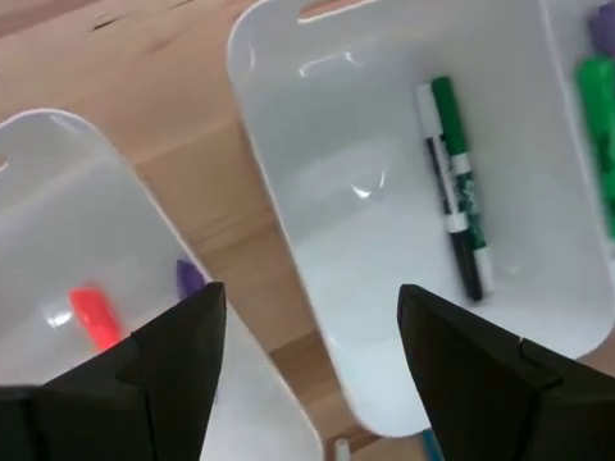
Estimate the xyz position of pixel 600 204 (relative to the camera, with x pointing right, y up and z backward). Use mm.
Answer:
(193, 17, -284)

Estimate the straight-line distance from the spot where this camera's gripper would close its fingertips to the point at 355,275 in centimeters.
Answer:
14.8

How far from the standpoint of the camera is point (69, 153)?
21.4 cm

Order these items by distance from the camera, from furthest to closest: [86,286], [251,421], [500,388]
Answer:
[251,421], [86,286], [500,388]

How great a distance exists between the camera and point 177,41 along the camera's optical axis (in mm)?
225

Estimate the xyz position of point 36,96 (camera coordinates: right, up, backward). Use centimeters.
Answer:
(-14.4, 7.1, -21.1)

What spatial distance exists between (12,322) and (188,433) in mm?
199

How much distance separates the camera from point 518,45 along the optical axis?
0.647 feet

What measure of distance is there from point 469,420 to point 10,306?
23.6cm

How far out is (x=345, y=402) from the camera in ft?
0.87

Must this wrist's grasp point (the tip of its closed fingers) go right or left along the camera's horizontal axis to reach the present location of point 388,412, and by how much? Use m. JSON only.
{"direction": "right", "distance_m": 0.035}

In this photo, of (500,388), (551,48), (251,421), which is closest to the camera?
(500,388)

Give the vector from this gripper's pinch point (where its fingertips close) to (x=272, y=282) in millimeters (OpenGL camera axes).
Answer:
(-25, -11, -139)

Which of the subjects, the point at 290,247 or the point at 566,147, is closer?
the point at 566,147

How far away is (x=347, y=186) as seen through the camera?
25.0 cm

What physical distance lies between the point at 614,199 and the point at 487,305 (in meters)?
0.11

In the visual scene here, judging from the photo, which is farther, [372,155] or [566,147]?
[372,155]

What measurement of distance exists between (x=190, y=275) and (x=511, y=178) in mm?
187

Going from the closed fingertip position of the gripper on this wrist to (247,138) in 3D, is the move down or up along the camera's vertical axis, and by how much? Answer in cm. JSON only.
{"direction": "up", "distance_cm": 7.2}

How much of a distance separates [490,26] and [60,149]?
0.745ft

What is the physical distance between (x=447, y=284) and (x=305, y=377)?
0.352 feet

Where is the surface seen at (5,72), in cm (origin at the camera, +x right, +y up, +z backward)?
(-15.9, 8.3, -20.7)

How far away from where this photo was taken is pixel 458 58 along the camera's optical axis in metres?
0.24

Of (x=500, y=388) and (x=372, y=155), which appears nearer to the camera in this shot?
(x=500, y=388)

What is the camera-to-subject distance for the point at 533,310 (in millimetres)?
239

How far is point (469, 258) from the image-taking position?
0.865 feet

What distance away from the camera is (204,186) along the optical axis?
9.25 inches
